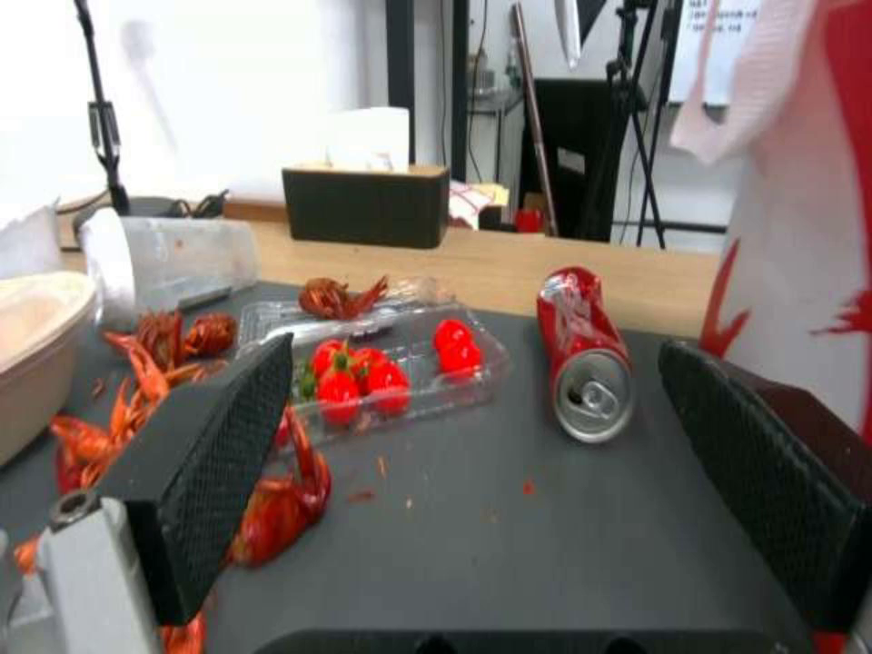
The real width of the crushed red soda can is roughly 5.0 centimetres.
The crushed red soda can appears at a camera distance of 30.0 centimetres.
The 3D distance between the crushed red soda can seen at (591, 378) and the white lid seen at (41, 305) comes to 40.9 centimetres.
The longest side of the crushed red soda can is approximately 14.1 centimetres.
